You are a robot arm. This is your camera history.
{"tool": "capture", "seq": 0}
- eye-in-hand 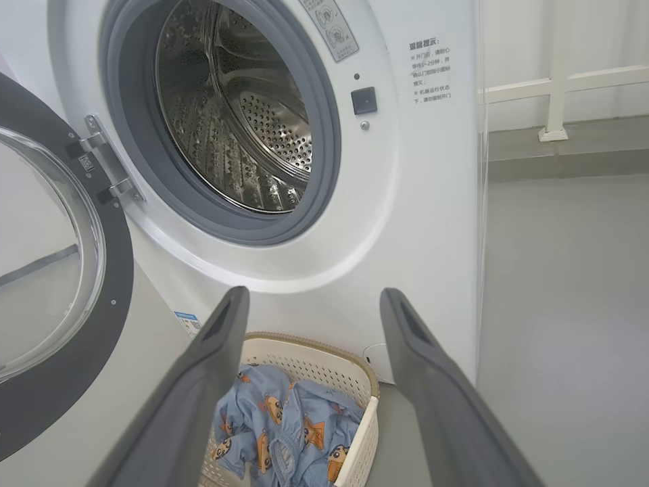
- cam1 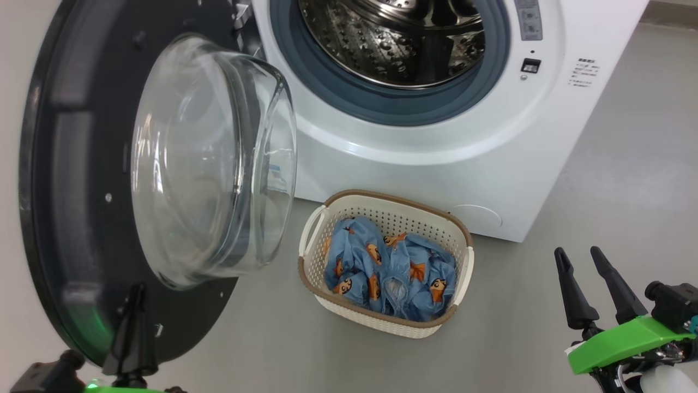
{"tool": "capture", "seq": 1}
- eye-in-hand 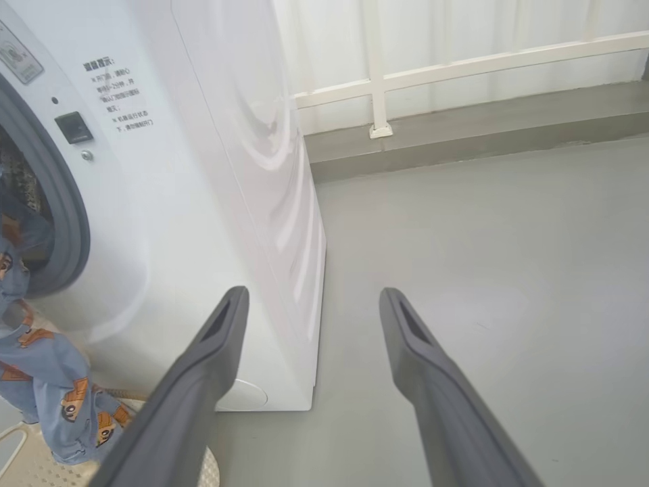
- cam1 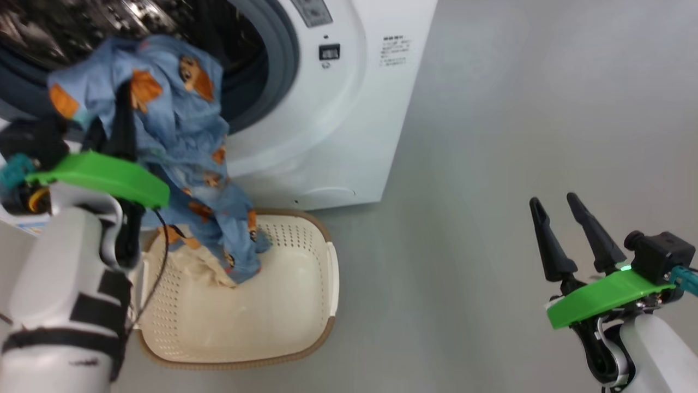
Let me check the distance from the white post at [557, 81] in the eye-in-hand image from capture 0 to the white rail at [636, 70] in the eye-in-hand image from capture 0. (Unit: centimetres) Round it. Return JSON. {"result_cm": 19}
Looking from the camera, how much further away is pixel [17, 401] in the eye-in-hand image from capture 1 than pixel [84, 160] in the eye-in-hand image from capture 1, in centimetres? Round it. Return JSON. {"result_cm": 6}
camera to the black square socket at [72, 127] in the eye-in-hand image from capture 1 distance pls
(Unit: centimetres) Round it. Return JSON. {"result_cm": 25}
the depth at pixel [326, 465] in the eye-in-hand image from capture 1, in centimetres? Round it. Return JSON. {"result_cm": 44}
